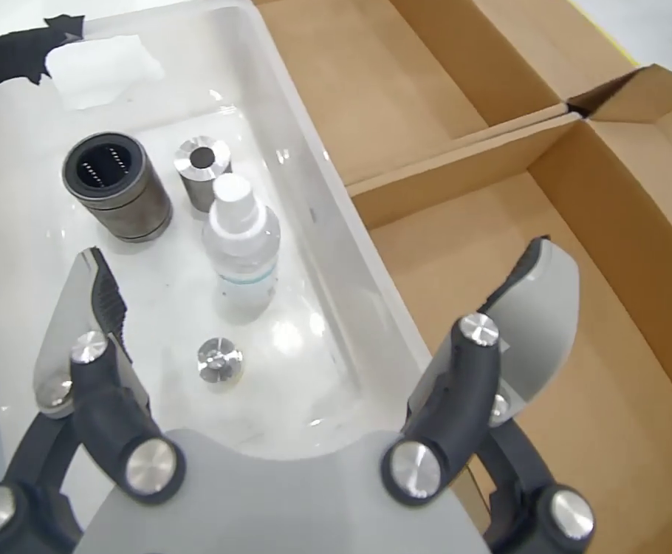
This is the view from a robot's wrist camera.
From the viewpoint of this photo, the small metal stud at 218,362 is 7.8 inches away.
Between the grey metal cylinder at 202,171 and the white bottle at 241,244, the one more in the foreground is the white bottle.
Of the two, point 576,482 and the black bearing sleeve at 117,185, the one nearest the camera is the black bearing sleeve at 117,185.
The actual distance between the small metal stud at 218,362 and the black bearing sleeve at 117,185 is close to 4.8 inches.
